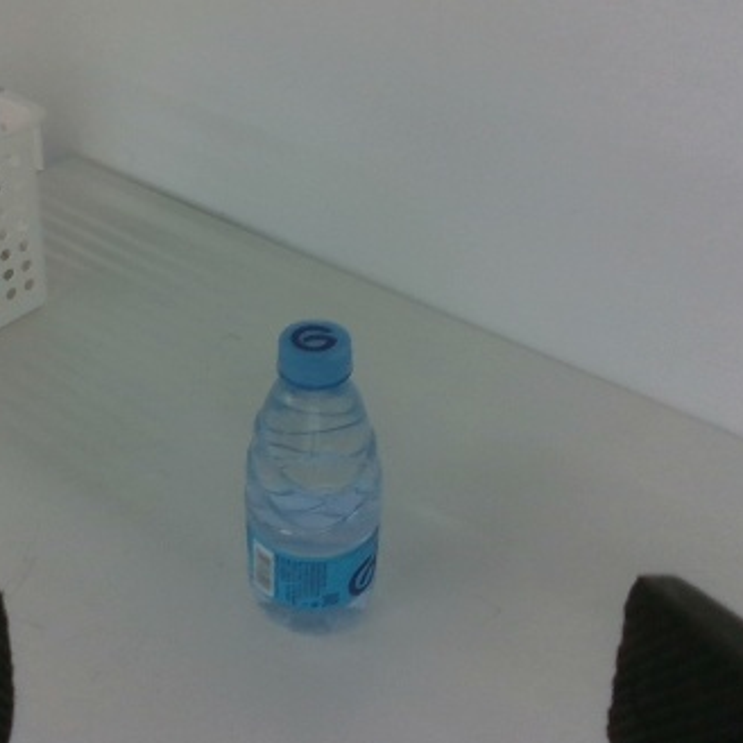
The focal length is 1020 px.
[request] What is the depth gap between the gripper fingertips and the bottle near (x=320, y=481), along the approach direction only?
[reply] The fingertips would draw even with the bottle near (x=320, y=481) after a forward move of 30.9 centimetres.
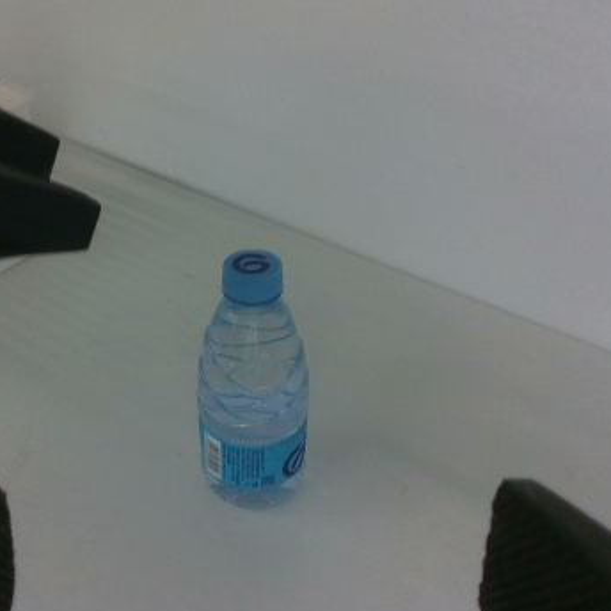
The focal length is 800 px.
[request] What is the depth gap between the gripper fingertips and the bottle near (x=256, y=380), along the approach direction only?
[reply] The fingertips would draw even with the bottle near (x=256, y=380) after a forward move of 29.8 centimetres.
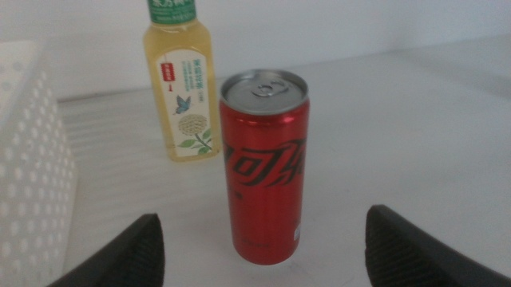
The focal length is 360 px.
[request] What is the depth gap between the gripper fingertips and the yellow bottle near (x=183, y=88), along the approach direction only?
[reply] The fingertips would draw even with the yellow bottle near (x=183, y=88) after a forward move of 23.5 centimetres.
